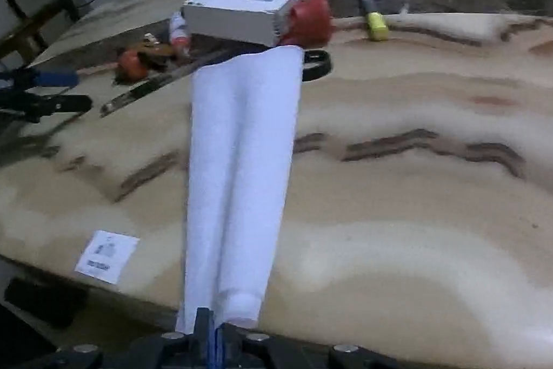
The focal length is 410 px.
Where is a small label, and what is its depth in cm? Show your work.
Position in the image: (107, 258)
Edge pixels: (94, 278), (118, 233)
Span in pixels = √((118 − 94)² + (278 − 233)²) = 51 px
Actual span ≈ 3.4 cm
Depth = focal length × actual span / span in pixels = 410 × 3.4 / 51 = 27.3 cm
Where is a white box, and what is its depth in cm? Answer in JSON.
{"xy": [253, 1], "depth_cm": 30.1}
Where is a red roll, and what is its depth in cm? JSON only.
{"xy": [310, 17], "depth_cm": 29.1}
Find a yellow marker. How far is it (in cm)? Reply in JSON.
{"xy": [372, 12], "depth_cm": 30.2}
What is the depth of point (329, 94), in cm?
26.6
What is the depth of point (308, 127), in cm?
25.2
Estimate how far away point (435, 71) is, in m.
0.238
